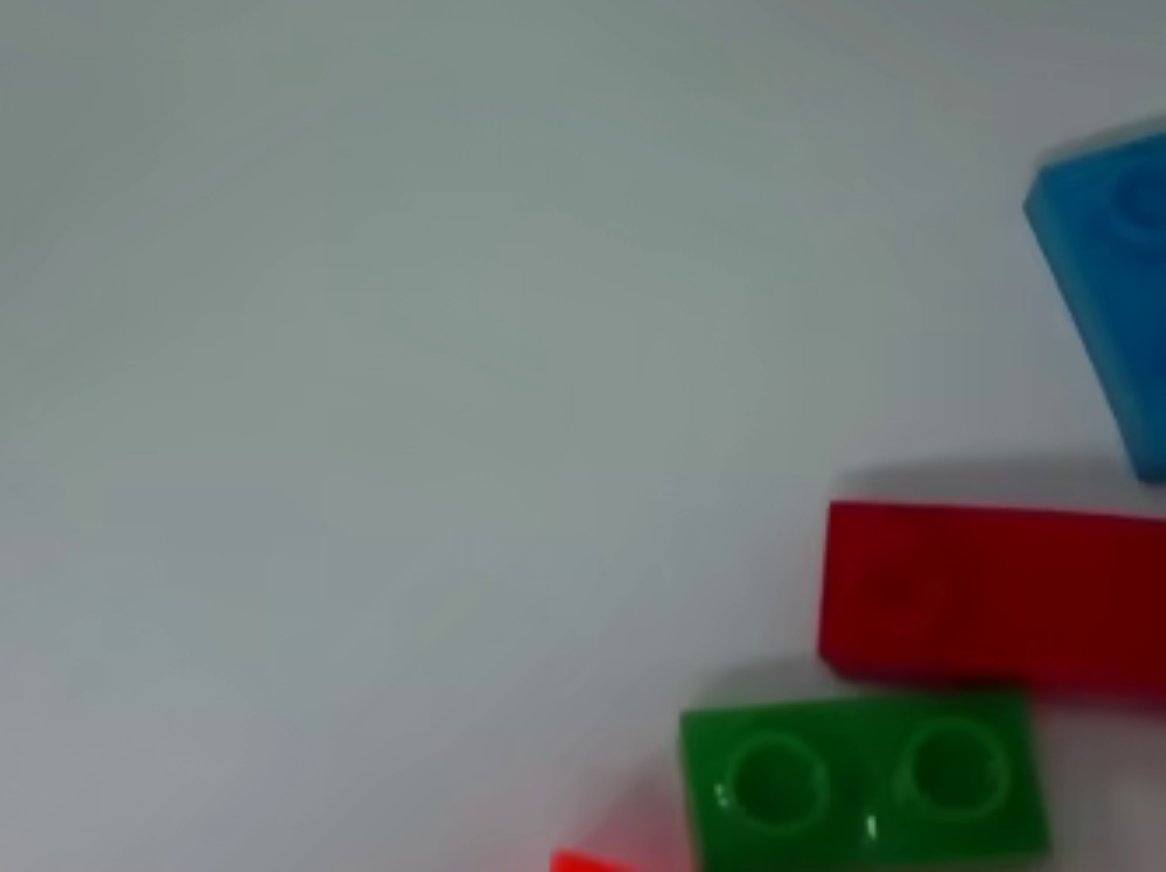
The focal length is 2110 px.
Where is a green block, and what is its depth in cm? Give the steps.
Pixel: (880, 782)
Opposite edges: (687, 799), (1033, 775)
Apparent span = √((1033 − 687)² + (799 − 775)²) = 347 px
Actual span ≈ 3.1 cm
Distance = focal length × actual span / apparent span = 2110 × 3.1 / 347 = 18.9 cm
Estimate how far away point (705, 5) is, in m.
0.238
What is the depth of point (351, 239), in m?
0.234
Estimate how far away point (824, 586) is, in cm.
20.4
